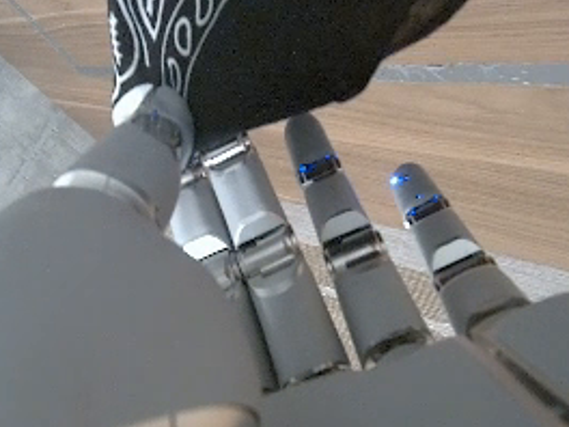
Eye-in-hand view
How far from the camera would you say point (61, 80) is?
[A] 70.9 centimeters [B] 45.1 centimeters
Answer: A
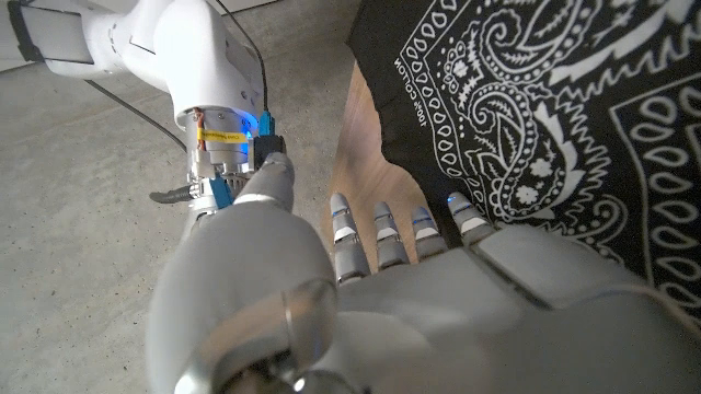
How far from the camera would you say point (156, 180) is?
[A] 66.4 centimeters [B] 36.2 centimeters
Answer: A
